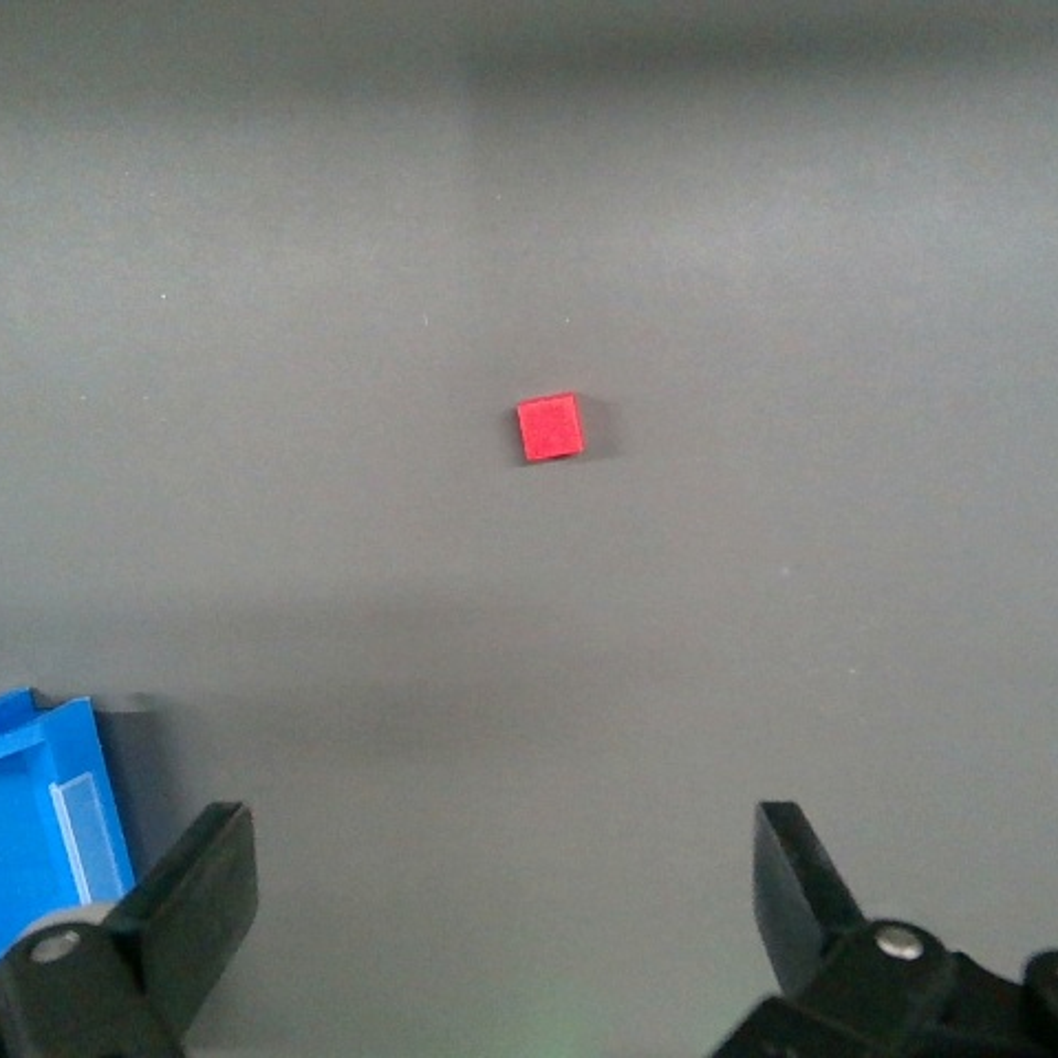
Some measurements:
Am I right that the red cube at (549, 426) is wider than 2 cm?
yes
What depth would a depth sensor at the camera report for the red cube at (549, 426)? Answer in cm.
roughly 54.7 cm
